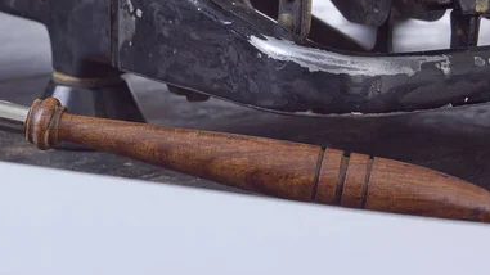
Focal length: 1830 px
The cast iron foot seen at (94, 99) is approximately 26 mm in width.
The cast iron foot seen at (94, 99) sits 500 mm from the camera.
